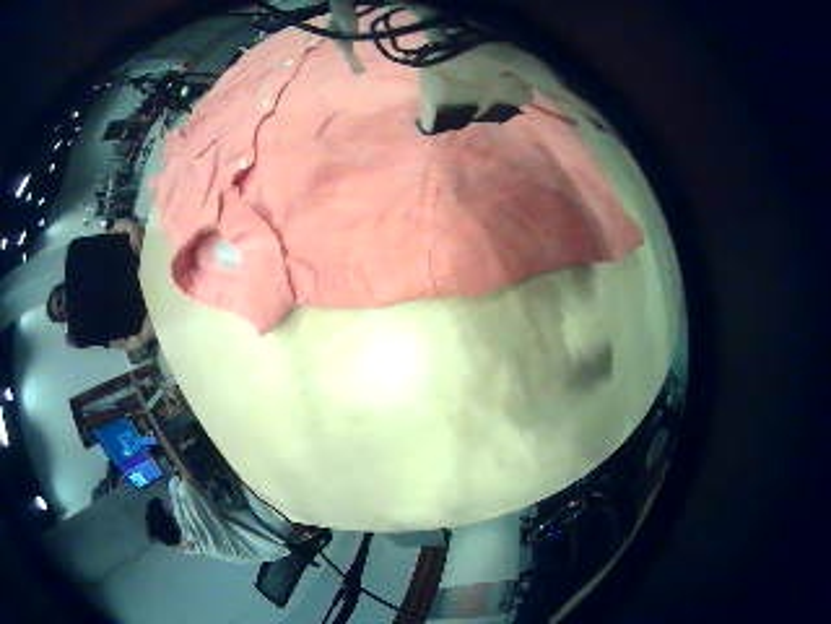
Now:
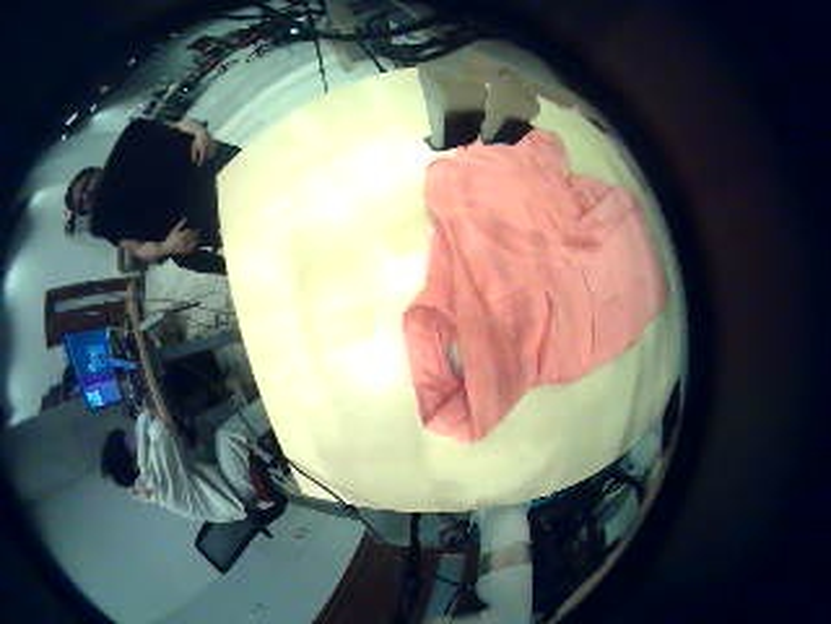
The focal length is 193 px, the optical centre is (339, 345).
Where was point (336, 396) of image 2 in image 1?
[230, 423]
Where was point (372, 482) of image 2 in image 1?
[301, 501]
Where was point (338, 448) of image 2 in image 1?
[261, 470]
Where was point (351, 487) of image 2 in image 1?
[295, 507]
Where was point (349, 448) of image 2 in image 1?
[265, 469]
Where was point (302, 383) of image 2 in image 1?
[215, 418]
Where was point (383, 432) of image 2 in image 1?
[269, 450]
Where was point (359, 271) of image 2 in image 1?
[192, 318]
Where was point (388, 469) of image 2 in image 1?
[299, 486]
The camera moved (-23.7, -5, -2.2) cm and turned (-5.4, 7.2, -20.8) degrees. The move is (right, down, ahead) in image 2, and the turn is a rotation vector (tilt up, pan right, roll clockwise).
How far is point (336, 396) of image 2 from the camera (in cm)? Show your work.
In image 1: (230, 423)
Lens distortion: too large to triangulate
Depth by eye ≈ 28.3 cm
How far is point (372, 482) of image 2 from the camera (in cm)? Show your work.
In image 1: (301, 501)
Lens distortion: too large to triangulate
Depth by eye ≈ 29.3 cm
